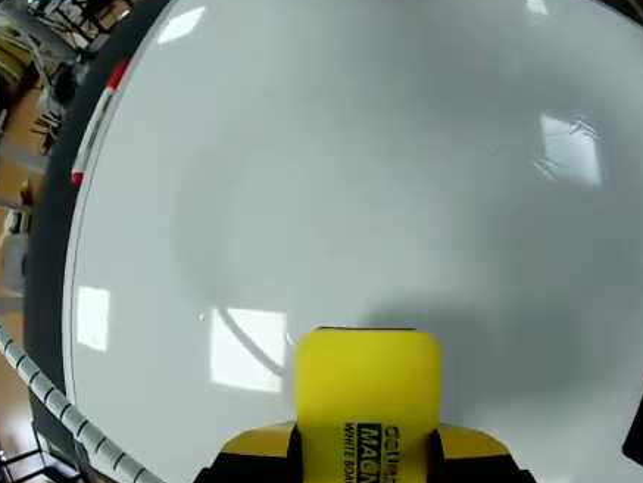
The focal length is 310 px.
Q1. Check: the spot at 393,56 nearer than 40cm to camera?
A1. Yes

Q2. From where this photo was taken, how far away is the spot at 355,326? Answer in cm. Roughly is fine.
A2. 16cm

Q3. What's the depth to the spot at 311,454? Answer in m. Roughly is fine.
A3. 0.08m

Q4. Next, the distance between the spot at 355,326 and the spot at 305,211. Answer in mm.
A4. 71mm

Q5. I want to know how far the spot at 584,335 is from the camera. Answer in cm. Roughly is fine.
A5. 13cm

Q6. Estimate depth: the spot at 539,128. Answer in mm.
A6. 165mm

